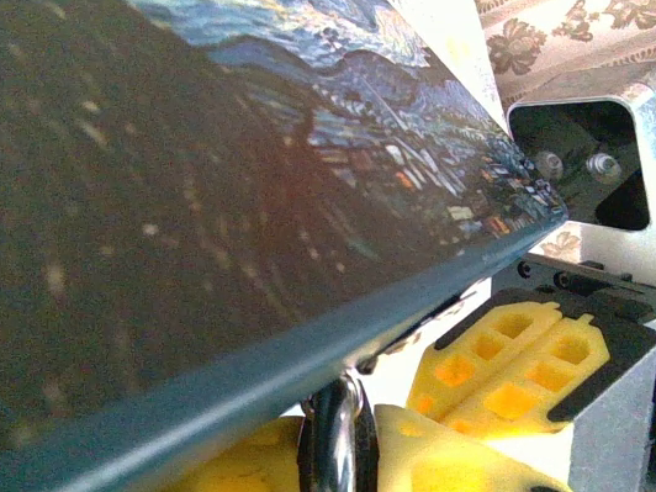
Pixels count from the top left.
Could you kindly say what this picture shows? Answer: It shows a close-up of a dark object with a painting-like print, with yellow gripper parts and a silver and black device nearby.
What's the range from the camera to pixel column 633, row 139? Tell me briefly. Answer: Roughly 125 mm.
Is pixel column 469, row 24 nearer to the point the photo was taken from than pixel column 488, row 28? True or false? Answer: true
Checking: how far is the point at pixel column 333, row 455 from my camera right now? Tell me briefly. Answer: 66 mm or so.
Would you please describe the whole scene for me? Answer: A dark object with a swirling, painted-looking landscape printed on it fills much of the view, and a shiny metal piece is visible beneath its blue edge. Yellow gripper fingers are at the bottom, and more yellow parts with holes are on the right near a silver and black device. Behind them are a bright white area and some patterned material.
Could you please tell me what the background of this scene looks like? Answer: The background is a bright white area with a pale, brown-patterned material at the top right.
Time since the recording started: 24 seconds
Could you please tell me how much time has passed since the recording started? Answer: 24 seconds have passed since the recording started.
